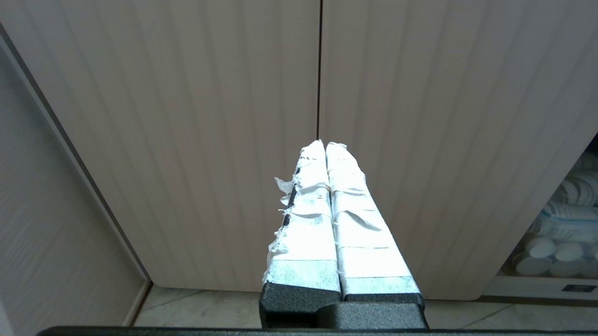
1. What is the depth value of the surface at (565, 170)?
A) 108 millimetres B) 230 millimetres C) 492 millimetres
C)
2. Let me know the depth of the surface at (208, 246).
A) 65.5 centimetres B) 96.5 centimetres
A)
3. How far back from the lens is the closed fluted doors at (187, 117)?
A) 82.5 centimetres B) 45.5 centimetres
B)
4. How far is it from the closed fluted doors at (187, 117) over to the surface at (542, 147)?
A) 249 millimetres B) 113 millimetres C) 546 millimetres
C)
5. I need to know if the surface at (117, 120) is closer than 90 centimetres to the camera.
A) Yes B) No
A)
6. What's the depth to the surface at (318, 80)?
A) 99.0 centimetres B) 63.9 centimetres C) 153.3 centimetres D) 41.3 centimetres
D)
